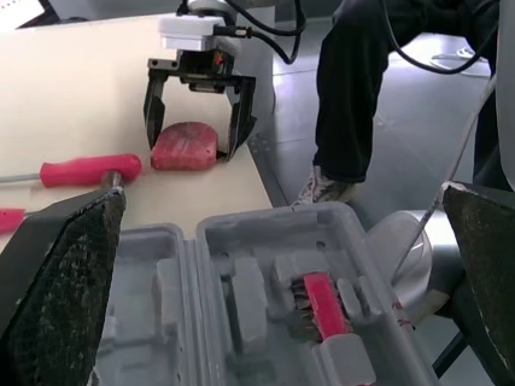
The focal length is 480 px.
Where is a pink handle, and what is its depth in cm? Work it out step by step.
Pixel: (77, 171)
Edges: (40, 176), (141, 167)
Size in the image = sqrt((141 - 40)**2 + (176 - 167)**2) = 101 px
Physical size ~ 8.7 cm
Depth = focal length * physical size / size in the image = 480 * 8.7 / 101 = 41.3 cm
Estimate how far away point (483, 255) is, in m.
0.09
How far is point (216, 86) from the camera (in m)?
0.44
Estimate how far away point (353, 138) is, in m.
1.28
